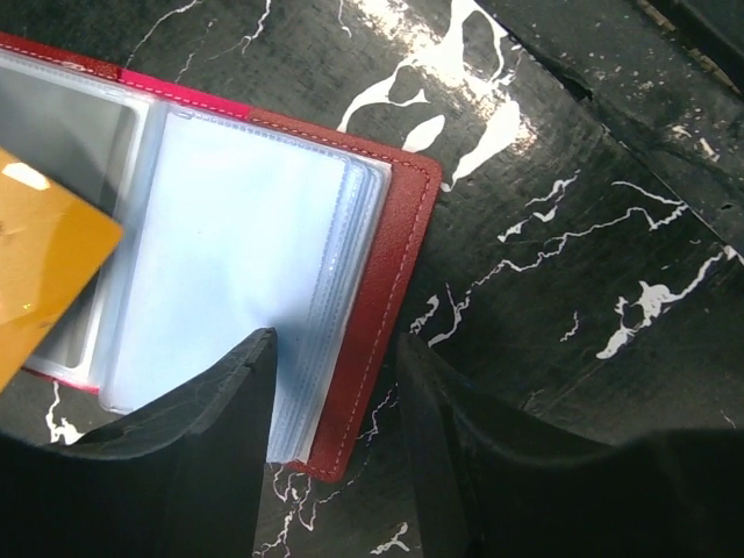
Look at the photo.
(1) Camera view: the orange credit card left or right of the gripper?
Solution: Left.
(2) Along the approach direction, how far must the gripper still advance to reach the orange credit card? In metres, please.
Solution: 0.013 m.
